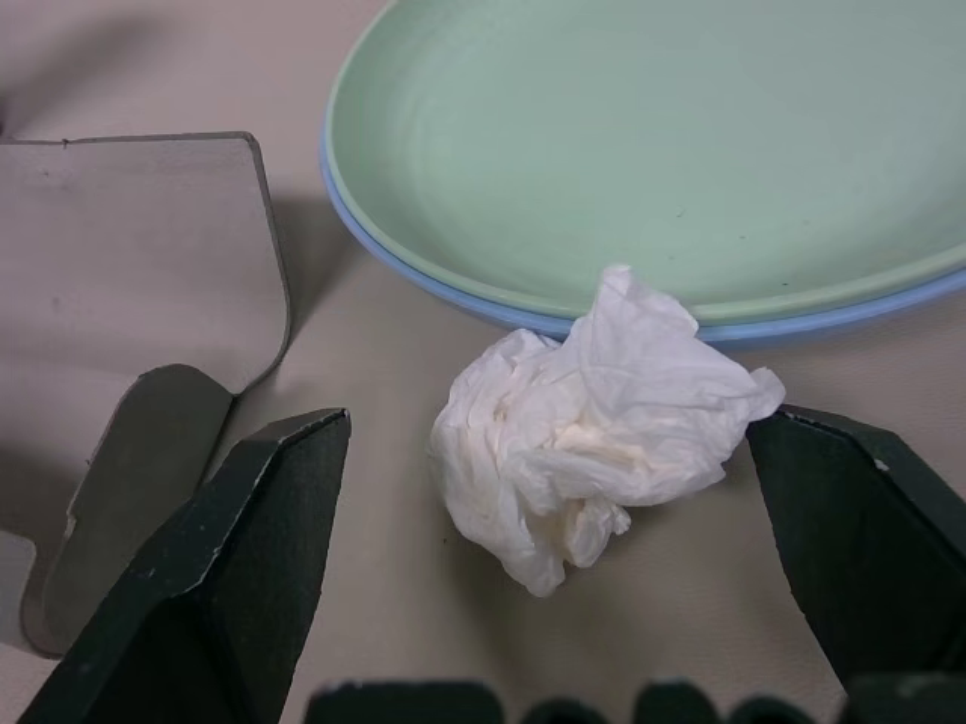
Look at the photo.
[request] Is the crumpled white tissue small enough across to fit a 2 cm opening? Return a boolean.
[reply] False
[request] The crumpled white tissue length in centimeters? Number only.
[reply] 5.1
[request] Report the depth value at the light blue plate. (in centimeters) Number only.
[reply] 11.5
